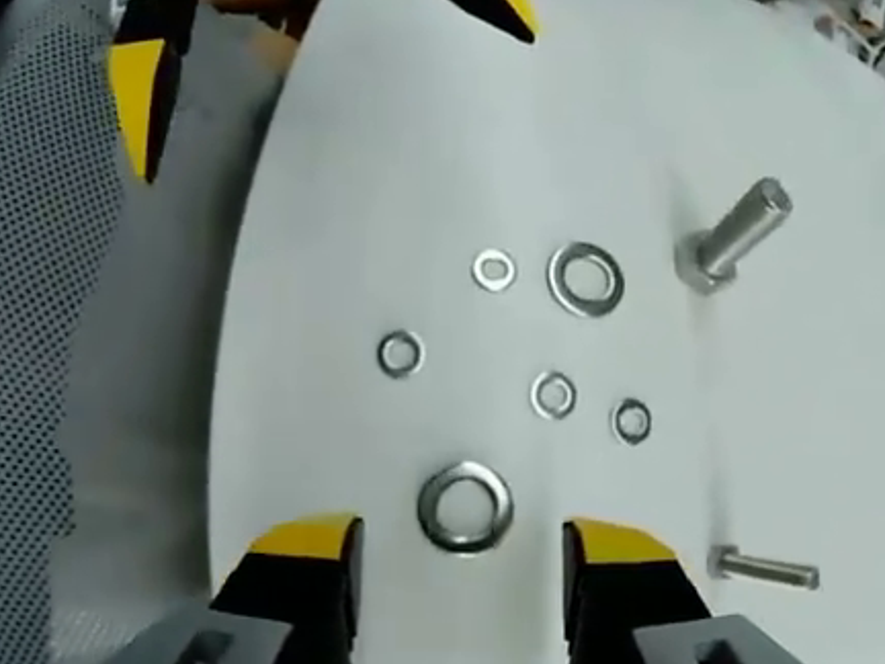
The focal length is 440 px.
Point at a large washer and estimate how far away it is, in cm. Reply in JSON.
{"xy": [466, 507], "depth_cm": 15.6}
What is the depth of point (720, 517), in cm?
15.3
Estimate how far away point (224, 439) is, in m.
0.16
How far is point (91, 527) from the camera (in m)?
0.12
